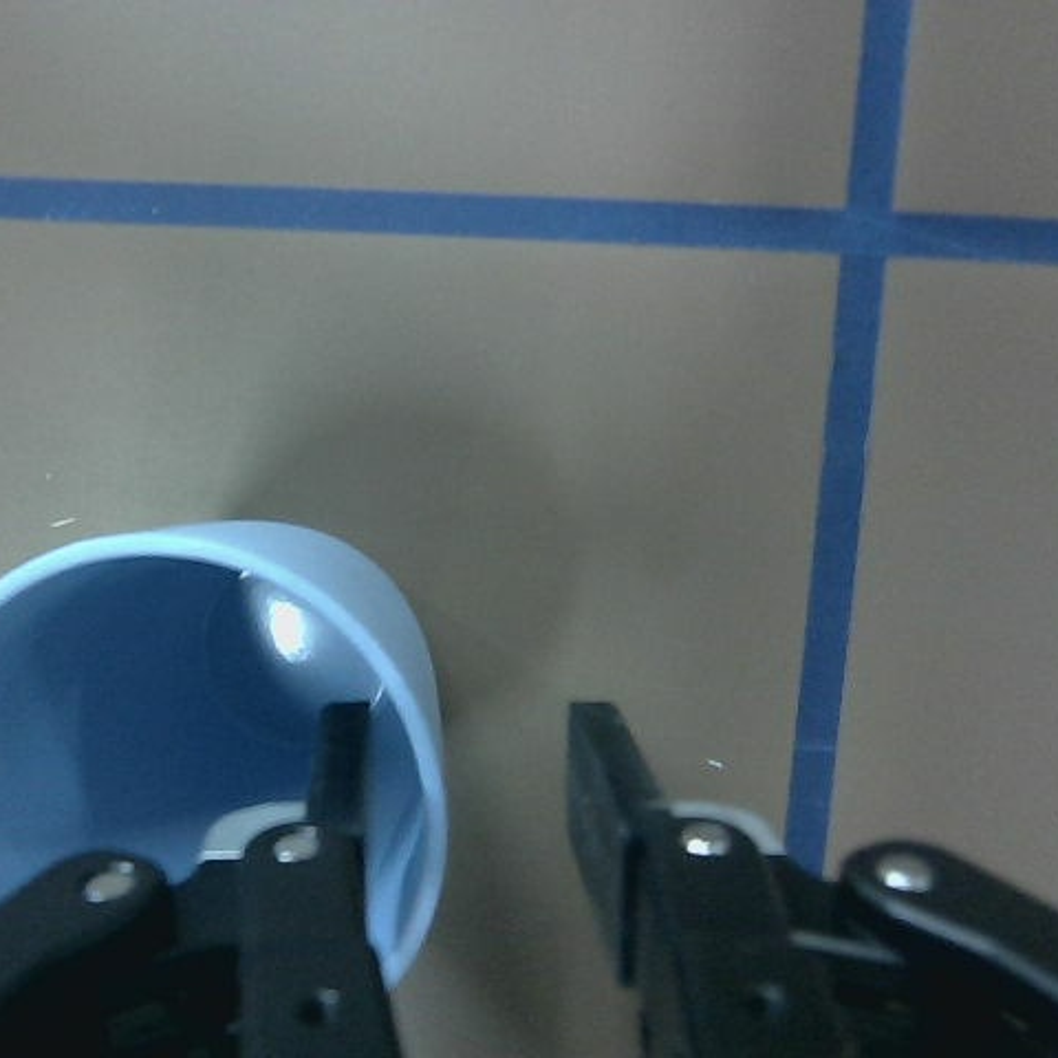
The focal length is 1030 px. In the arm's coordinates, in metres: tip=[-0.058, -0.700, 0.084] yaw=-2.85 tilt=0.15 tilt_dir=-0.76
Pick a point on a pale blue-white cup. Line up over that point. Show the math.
Pale blue-white cup: pixel (124, 695)
Spot straight below the gripper: (483, 665)
Gap right in the picture ≈ -0.073 m
Gap up in the picture ≈ 0.001 m
Picture right, in the arm's axes = (cos(yaw), sin(yaw)) = (cos(-2.85), sin(-2.85)) = (-0.958, -0.287)
Picture up, in the arm's axes = (-sin(yaw), cos(yaw)) = (0.287, -0.958)
Move = gap right × picture right + gap up × picture up = -0.073 × (-0.958, -0.287) + 0.001 × (0.287, -0.958) = (0.070, 0.020) m
New position = tip + move = (-0.058, -0.700) + (0.070, 0.020) = (0.012, -0.680) m
Distance to move = √(0.070² + 0.020²) = 0.073 m
Lined up already (within 0.02 m)? 0.073 ≥ 0.02, so no
